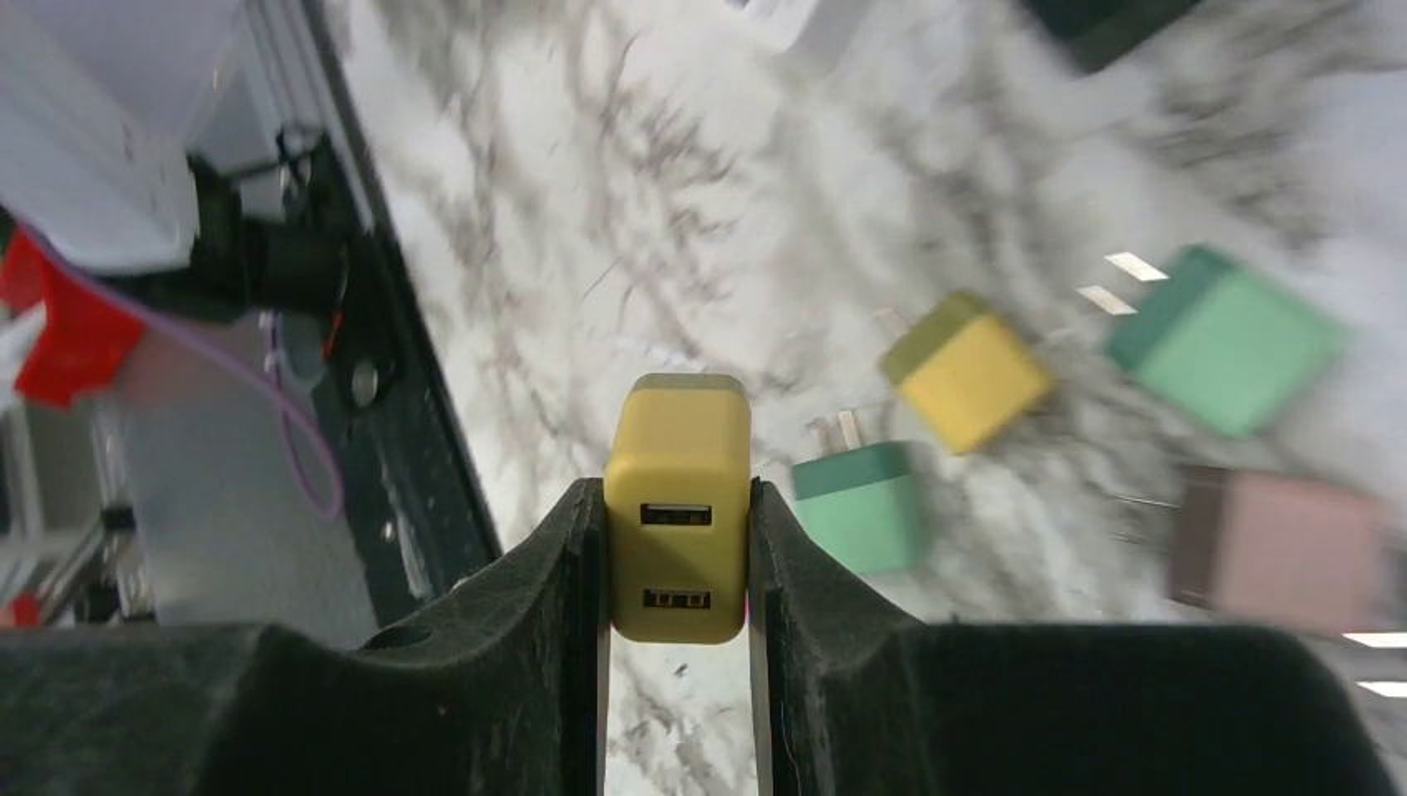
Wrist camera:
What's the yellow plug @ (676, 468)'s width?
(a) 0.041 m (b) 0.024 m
(b) 0.024 m

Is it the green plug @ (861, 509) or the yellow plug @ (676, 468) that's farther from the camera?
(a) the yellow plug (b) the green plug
(b) the green plug

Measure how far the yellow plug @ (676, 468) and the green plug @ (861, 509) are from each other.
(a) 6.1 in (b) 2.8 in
(a) 6.1 in

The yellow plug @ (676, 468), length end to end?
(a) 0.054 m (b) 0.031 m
(a) 0.054 m

